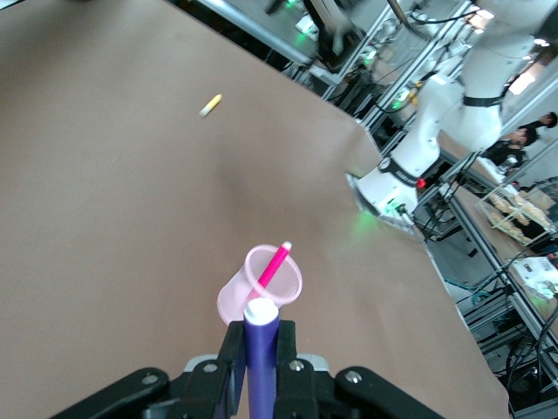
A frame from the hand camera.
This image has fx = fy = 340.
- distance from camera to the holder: 0.471m.
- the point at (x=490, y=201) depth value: 1.841m.
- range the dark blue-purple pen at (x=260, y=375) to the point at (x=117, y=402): 0.071m.
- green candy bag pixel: Not visible.
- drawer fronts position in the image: Not in view.
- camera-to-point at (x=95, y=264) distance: 0.435m.
